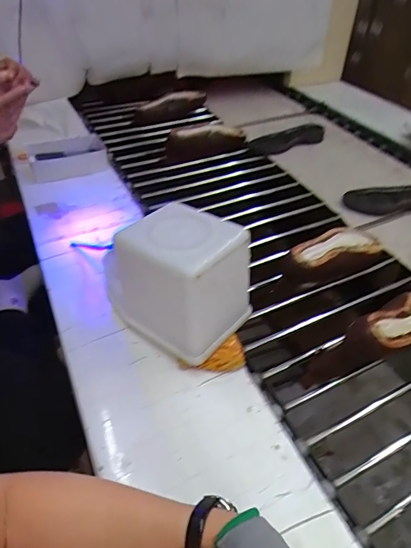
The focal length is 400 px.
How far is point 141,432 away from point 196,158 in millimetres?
943

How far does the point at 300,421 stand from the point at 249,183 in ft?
2.246

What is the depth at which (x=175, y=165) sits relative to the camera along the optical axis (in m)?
1.227

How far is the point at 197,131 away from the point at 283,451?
3.269 feet

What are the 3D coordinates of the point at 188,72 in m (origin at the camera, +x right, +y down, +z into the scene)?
(-0.069, -0.813, 1.628)

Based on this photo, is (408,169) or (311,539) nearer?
(311,539)

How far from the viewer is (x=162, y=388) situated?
568 mm

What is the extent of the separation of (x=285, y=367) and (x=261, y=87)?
1.570 meters

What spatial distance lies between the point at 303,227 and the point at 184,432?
0.625 meters

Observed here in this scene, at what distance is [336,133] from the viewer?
1.380 metres

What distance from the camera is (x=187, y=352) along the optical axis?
1.829 ft

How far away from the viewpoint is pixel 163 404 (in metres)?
0.552

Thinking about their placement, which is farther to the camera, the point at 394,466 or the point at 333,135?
the point at 333,135

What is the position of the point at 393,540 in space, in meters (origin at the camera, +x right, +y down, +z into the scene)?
(0.283, 0.401, 0.607)

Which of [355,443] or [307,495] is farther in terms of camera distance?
[355,443]

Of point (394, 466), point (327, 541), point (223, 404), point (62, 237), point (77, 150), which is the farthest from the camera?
point (77, 150)

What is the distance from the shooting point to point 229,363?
23.15 inches

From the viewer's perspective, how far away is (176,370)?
58.8cm

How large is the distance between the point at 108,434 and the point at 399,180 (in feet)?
3.514

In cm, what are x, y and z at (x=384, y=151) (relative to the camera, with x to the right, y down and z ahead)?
(60.4, -41.2, 136.2)

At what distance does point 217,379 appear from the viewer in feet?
1.908

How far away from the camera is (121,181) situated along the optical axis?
1.085m

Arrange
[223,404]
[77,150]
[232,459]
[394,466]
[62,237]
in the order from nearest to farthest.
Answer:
[232,459], [223,404], [394,466], [62,237], [77,150]
